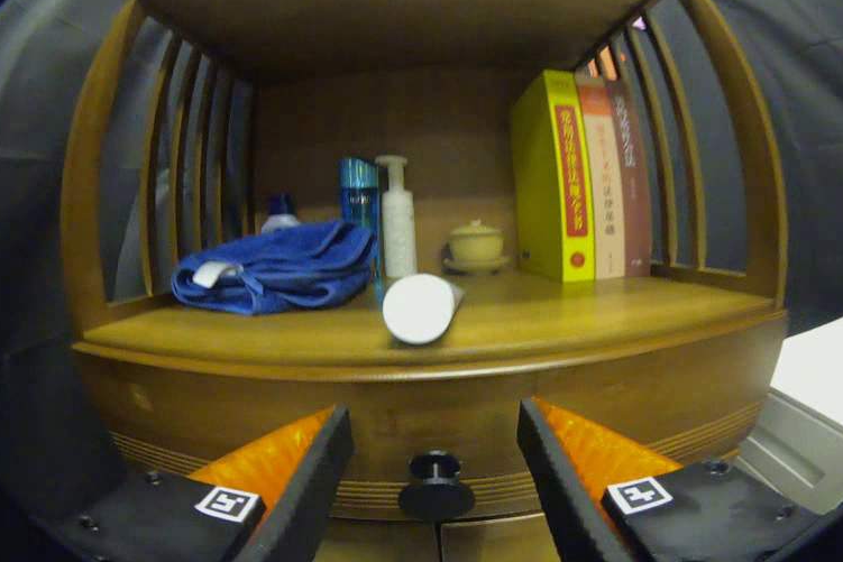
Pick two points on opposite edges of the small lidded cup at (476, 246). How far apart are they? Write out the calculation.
Physical size ≈ 7.7 cm
Edge pixels: (446, 248), (504, 245)
Size in pixels = √((504 − 446)² + (248 − 245)²) = 58 px
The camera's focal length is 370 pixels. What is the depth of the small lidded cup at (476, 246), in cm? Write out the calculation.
Distance = focal length × physical size / size in pixels = 370 × 7.7 / 58 = 49.1 cm
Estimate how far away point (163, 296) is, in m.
0.301
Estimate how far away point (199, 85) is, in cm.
34.1
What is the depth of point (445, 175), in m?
0.540
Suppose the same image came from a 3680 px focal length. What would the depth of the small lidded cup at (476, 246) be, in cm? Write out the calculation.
Distance = focal length × physical size / size in pixels = 3680 × 7.7 / 58 = 488.6 cm
